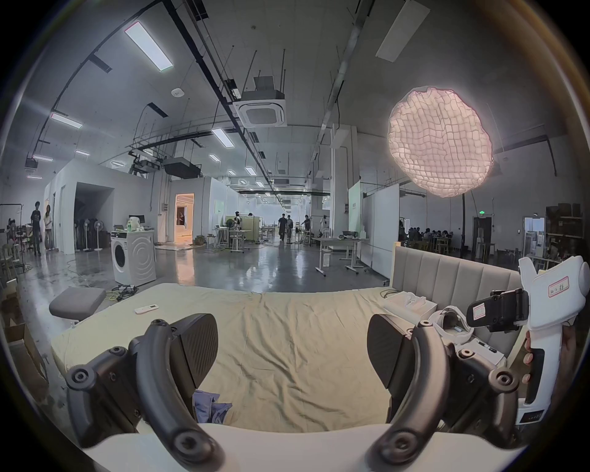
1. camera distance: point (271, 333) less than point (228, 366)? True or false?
false
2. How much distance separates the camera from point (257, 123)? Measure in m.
3.33 metres
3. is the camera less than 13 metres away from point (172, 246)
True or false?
true
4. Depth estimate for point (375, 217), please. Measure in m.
3.70 metres
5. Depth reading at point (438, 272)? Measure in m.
0.79 metres
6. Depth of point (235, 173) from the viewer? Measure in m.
7.42 metres
